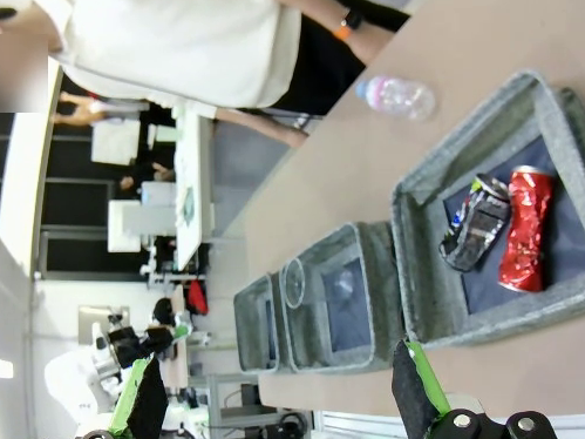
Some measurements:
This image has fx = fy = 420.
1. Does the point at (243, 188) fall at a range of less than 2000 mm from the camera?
No.
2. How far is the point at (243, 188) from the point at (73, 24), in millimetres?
Roughly 3485 mm.
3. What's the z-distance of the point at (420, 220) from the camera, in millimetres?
Roughly 579 mm.
